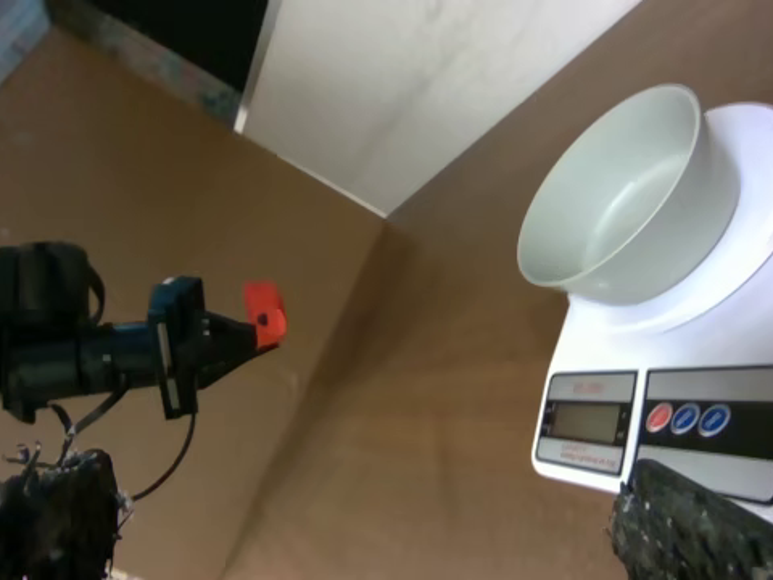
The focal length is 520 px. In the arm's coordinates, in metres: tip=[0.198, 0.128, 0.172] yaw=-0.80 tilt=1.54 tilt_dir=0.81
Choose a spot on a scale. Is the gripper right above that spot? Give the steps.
Scale: pixel (686, 377)
Where the gripper would land: below the image
Error right in the image ~ 0.015 m
Error up in the image ~ 0.132 m
Image right, in the arm's axes = (cos(yaw), sin(yaw)) = (cos(-0.80), sin(-0.80)) = (0.697, -0.717)
Image up, in the arm's axes = (-sin(yaw), cos(yaw)) = (0.717, 0.697)
Move = error right * image right + error up * image up = 0.015 * (0.697, -0.717) + 0.132 * (0.717, 0.697) = (0.105, 0.081) m
New position = tip + move = (0.198, 0.128) + (0.105, 0.081) = (0.303, 0.209) m
Length of the move = sqrt(0.105**2 + 0.081**2) = 0.133 m
Lined up (within 0.02 m)? 0.133 >= 0.02, so no
